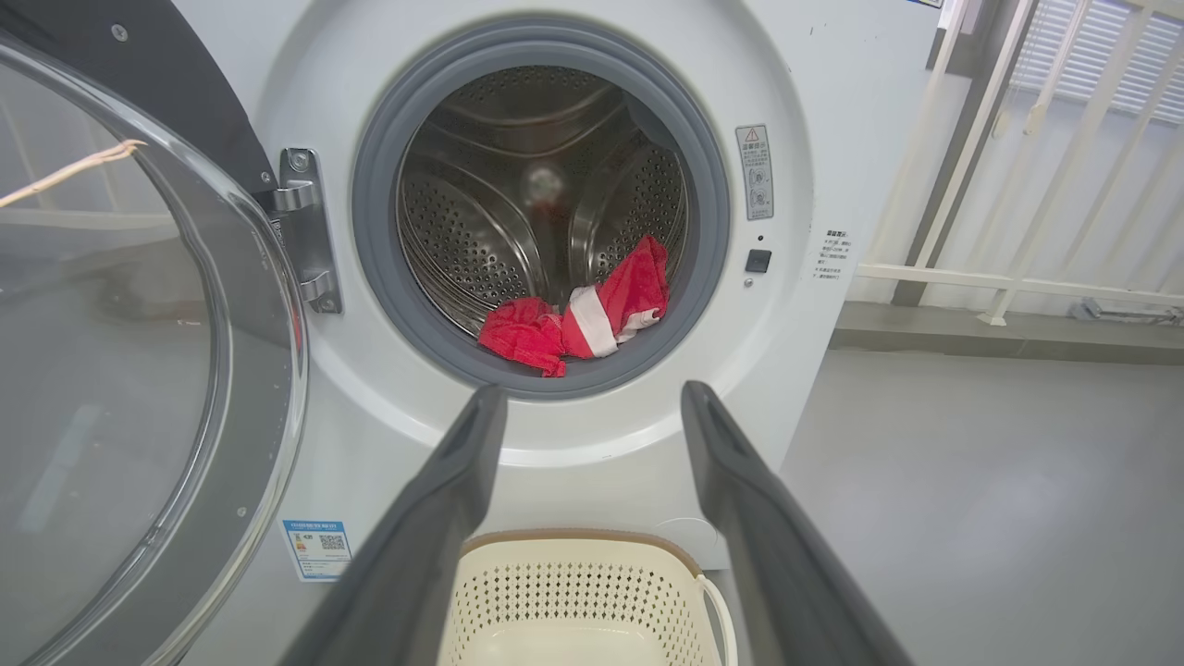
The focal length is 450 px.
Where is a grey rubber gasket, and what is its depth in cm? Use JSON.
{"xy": [515, 43], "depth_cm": 34.4}
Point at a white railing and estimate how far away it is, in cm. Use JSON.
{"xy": [1066, 232], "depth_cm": 145.4}
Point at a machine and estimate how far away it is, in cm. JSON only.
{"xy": [450, 144], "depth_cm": 70.8}
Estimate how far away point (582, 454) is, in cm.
53.5
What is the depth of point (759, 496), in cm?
7.3
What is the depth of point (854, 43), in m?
0.35
